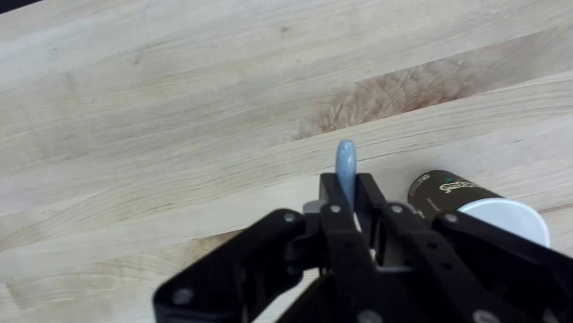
[request] How far into the scene is pixel (x=122, y=305), counting from the camera? Roughly is fine.
[reply] Estimated at 42cm.
[request] What's farther from the viewpoint: pixel (x=296, y=104) or pixel (x=357, y=264)?
[reply] The farther one is pixel (x=296, y=104).
[request] How much distance separates the camera from pixel (x=208, y=134)? Roughly is fine.
[reply] 35cm from the camera.
